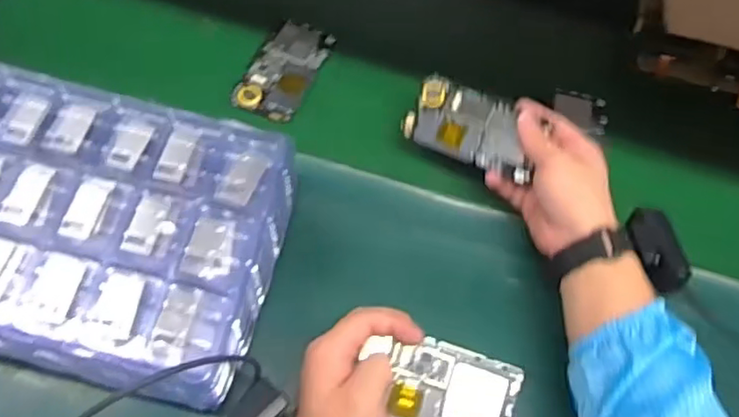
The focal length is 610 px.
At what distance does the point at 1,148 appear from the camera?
0.480 meters

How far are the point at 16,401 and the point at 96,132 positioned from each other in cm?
21.7

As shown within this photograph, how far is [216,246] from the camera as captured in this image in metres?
0.465

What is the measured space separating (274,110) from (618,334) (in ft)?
1.231

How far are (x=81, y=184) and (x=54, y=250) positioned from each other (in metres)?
0.055

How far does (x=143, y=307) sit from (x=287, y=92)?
27.5 centimetres

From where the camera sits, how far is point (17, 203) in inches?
18.26

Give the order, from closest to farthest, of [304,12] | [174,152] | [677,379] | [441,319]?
[677,379]
[174,152]
[441,319]
[304,12]

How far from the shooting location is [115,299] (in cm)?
43.7

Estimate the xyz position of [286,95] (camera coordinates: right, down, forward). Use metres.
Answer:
(-0.084, -0.114, 0.620)

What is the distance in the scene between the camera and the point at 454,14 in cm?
68.4

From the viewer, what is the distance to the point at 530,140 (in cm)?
53.1

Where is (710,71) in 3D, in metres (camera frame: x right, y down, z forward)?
(0.381, -0.153, 0.685)

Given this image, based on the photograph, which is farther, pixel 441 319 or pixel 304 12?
pixel 304 12

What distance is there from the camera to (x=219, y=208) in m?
0.473

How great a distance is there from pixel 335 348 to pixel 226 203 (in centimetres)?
14.0

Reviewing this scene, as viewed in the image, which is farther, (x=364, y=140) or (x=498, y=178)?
(x=364, y=140)

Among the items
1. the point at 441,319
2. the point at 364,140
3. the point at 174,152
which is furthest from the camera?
the point at 364,140

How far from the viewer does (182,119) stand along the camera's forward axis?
19.68 inches

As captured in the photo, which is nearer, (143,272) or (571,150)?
(143,272)

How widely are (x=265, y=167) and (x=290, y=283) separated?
0.107 m

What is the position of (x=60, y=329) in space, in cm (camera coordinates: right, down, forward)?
(-21.4, 8.4, 42.6)

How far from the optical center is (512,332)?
1.792ft
